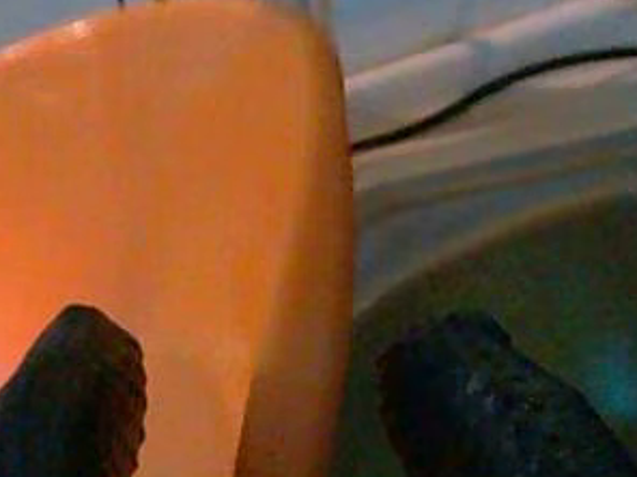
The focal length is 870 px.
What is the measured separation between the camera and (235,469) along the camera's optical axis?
9.0 cm

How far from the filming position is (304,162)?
10.7 centimetres

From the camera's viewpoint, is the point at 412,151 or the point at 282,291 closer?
the point at 282,291

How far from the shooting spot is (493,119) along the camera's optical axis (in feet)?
1.382

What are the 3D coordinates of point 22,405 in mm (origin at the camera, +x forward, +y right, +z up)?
(75, -27, -15)

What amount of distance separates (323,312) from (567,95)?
33.6 cm

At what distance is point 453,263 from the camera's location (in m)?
0.350

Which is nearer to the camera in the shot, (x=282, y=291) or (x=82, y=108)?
(x=282, y=291)

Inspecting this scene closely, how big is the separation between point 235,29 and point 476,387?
0.080m

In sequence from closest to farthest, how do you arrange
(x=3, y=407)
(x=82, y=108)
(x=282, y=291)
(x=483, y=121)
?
(x=3, y=407) → (x=282, y=291) → (x=82, y=108) → (x=483, y=121)

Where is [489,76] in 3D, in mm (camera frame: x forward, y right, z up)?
(425, 79, 76)

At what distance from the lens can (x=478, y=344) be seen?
9.3 centimetres

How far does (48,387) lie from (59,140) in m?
0.123

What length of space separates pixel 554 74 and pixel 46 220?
0.912ft

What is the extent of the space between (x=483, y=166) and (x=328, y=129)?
0.289 meters

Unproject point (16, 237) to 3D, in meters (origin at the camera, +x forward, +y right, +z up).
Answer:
(0.206, -0.075, 0.000)

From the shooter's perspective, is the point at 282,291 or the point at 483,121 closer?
the point at 282,291

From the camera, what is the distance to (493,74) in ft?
1.389

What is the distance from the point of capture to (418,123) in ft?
1.462

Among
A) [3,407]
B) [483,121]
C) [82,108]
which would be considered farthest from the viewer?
[483,121]

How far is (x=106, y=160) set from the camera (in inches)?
7.22

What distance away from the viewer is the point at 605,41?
0.392m

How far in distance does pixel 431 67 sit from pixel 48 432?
1.264ft
